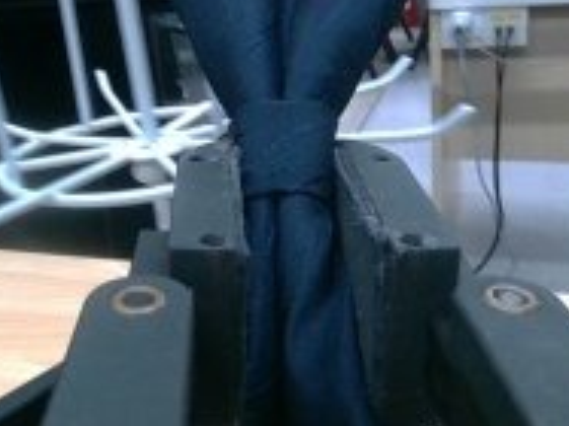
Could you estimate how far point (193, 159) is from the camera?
0.105m

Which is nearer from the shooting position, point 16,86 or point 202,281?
point 202,281

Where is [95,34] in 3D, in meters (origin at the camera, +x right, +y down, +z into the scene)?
(-0.411, -0.387, 1.386)

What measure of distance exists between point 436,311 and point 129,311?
3.6 centimetres

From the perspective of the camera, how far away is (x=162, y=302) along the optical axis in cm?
7.1

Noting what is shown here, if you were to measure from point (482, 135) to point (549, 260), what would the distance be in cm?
48.3

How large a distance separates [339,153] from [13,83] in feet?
4.839

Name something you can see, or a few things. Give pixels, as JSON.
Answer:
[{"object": "dark blue bow tie", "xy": [296, 28]}]

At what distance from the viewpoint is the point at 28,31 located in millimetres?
1357

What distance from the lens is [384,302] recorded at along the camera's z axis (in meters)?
0.080

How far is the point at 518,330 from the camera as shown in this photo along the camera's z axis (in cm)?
7.0

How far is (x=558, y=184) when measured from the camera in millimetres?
2202

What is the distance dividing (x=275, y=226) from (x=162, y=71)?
1506mm

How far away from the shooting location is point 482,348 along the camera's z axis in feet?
0.223

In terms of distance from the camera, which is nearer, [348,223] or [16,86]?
[348,223]

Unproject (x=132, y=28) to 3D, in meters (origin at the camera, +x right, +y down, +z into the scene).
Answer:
(-0.050, -0.060, 0.209)

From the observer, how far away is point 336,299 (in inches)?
3.70

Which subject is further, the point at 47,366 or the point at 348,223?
the point at 47,366
